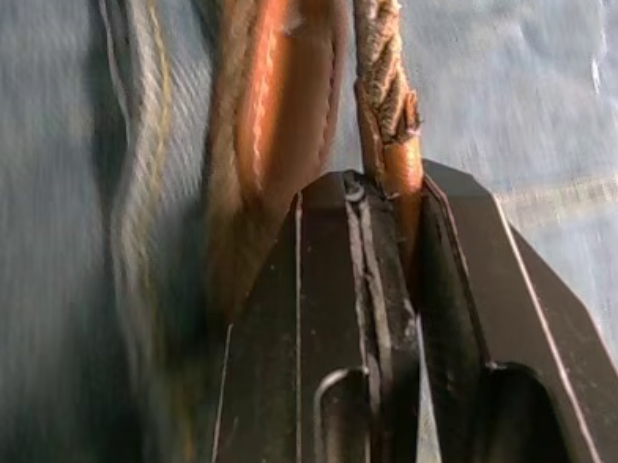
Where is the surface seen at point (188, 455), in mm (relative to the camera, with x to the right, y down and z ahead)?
(-18, 34, 100)

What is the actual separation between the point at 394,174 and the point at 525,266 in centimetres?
2.3

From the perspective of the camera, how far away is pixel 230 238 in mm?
101

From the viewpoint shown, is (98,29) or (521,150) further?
(521,150)

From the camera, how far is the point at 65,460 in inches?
3.73

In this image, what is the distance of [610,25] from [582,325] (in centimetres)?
20.6

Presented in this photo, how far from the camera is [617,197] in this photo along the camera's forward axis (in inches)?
8.78

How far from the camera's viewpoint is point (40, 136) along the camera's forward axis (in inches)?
3.73

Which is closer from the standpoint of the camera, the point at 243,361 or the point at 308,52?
the point at 243,361

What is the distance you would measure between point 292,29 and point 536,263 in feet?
0.189

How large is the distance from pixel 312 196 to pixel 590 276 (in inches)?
6.10

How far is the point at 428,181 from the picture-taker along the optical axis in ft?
0.273

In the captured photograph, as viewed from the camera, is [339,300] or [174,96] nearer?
[339,300]

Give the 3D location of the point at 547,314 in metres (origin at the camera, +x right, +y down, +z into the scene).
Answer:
(0.025, 0.009, 0.065)

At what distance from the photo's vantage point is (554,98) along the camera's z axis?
0.200 meters

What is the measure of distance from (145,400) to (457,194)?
5.6 centimetres

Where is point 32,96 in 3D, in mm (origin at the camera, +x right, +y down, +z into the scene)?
(-42, -21, 95)

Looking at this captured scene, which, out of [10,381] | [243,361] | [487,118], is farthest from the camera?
[487,118]

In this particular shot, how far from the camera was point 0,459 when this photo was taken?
0.299 ft

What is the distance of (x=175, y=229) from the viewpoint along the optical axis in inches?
3.95

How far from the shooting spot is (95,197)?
0.097 m

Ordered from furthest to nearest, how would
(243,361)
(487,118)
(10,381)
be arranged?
(487,118) → (10,381) → (243,361)
